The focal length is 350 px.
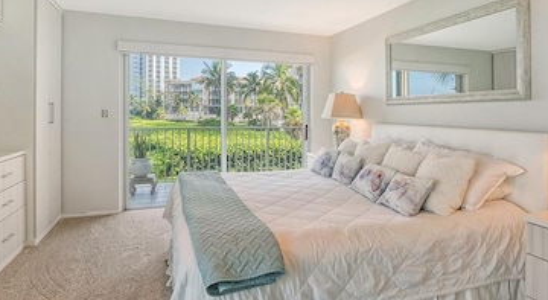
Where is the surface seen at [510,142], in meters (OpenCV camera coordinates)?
(1.68, -0.06, 2.34)

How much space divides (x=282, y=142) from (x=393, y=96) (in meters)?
2.04

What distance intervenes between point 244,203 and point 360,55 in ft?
9.42

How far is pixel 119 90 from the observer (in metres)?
4.49

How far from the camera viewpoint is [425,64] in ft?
10.9

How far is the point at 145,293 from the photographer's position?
2715 millimetres

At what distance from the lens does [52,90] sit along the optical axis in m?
4.00

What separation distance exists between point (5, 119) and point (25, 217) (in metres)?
0.91

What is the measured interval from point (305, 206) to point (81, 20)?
11.9ft

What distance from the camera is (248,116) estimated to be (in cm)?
516

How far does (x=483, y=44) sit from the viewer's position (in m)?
2.66

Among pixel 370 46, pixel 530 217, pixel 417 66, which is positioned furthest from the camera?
pixel 370 46

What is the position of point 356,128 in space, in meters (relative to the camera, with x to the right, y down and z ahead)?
(1.11, -0.29, 4.52)

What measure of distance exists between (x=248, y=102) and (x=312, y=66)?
3.59ft

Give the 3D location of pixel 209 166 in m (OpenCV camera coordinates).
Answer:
(-0.87, 0.21, 5.16)

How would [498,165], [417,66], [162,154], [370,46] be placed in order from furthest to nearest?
[162,154]
[370,46]
[417,66]
[498,165]

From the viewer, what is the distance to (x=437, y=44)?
3.13 m

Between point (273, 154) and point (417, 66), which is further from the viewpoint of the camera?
point (273, 154)

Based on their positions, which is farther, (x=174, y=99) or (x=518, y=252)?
(x=174, y=99)

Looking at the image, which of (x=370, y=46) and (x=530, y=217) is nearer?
(x=530, y=217)

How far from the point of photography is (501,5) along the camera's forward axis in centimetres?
240

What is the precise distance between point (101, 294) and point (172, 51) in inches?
115

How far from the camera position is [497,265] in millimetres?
2003
